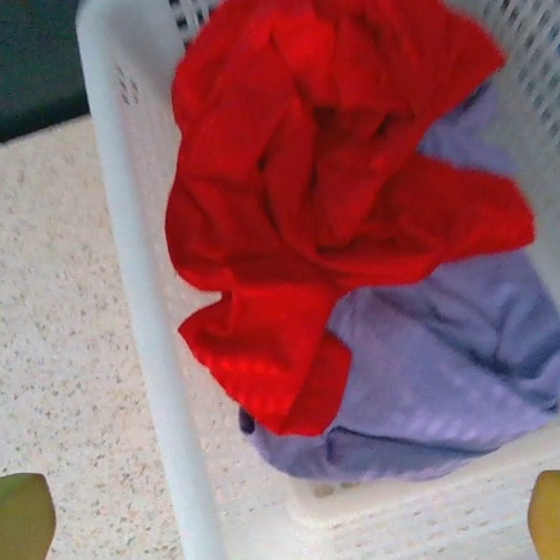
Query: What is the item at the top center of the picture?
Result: It is a crumpled piece of red fabric.
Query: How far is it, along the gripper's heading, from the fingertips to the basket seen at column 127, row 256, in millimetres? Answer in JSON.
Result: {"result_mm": 143}
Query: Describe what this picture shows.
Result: A red cloth lies crumpled on top of a purple cloth in a white plastic basket on a speckled surface, with two yellowish gripper tips at the lower edges.
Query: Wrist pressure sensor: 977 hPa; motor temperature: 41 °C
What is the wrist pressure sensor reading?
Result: 977 hPa
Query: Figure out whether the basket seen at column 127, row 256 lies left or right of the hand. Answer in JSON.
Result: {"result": "left"}
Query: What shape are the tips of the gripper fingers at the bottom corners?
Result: Blunt with rounded corners
